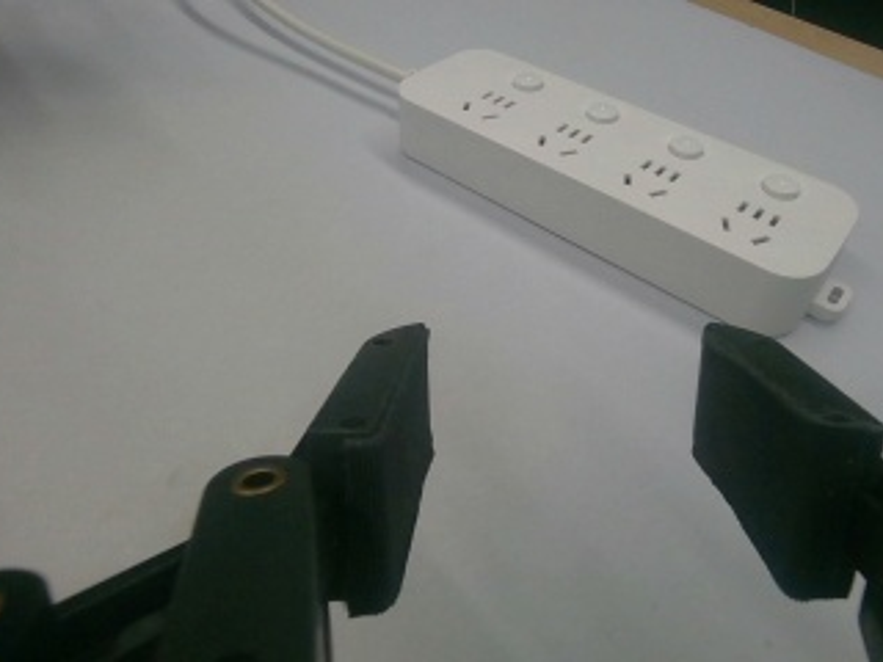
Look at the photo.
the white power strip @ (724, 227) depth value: 22 cm
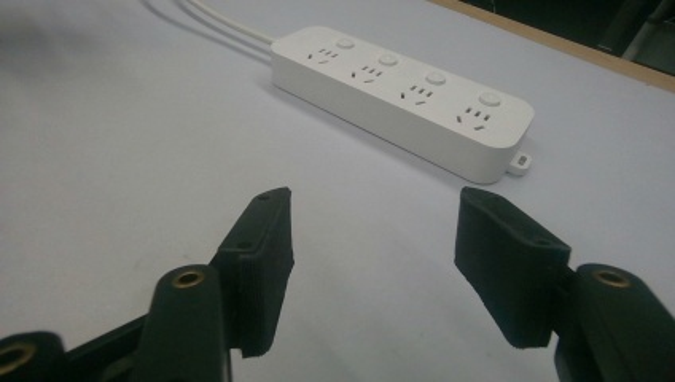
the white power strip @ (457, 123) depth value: 22 cm
